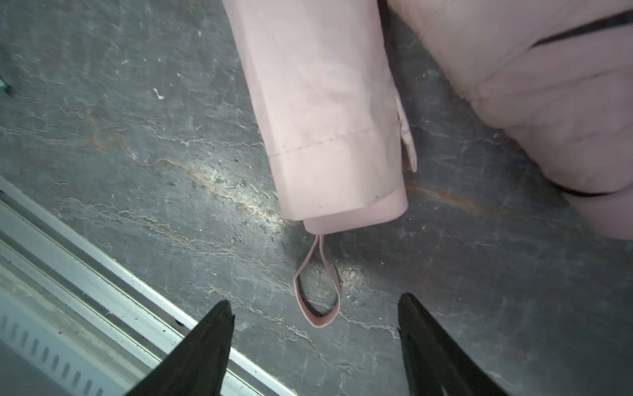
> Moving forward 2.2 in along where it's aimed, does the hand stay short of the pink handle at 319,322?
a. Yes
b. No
b. No
